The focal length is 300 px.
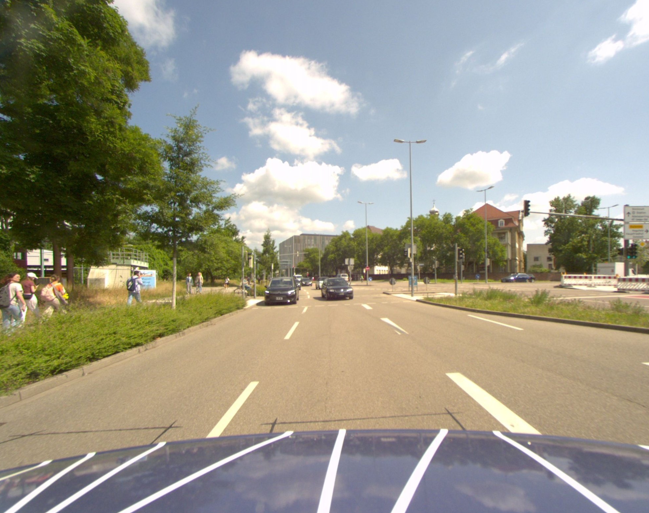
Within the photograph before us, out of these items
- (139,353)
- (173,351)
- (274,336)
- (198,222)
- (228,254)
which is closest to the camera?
(139,353)

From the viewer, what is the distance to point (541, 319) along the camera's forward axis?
8.67 metres

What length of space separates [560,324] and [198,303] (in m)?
12.2

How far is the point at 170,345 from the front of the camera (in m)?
7.93

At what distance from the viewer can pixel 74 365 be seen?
16.9ft

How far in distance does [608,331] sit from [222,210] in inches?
464

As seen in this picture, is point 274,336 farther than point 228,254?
No

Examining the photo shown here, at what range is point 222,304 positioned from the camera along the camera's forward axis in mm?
12365

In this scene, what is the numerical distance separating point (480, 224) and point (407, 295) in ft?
207

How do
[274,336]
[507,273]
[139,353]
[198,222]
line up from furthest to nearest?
[507,273], [198,222], [274,336], [139,353]

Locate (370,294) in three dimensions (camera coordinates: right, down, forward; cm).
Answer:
(385, 315, 2425)

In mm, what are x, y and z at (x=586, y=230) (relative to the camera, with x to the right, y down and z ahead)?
(67040, -6640, 73281)

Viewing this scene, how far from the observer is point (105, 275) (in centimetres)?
2305

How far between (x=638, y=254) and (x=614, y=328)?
35.5 m

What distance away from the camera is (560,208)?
247 ft

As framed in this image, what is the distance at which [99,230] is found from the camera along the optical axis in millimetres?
13053

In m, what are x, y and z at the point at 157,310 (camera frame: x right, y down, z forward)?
(-4.80, 1.59, 8.94)

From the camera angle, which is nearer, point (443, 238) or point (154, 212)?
point (154, 212)

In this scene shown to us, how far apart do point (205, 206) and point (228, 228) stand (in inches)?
2327

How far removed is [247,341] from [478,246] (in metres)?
77.0

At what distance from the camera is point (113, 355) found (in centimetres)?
620

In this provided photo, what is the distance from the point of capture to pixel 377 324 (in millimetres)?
9796

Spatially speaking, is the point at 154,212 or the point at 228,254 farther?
the point at 228,254
